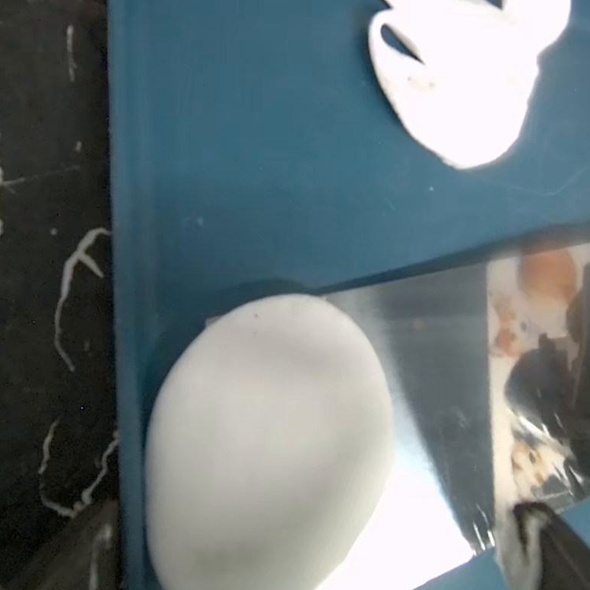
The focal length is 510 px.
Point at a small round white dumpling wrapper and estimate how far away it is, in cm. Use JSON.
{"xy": [268, 450], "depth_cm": 11.0}
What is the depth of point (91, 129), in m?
0.111
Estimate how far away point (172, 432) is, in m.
0.104
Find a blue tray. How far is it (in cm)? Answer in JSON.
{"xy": [278, 187], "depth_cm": 12.8}
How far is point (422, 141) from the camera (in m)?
0.151
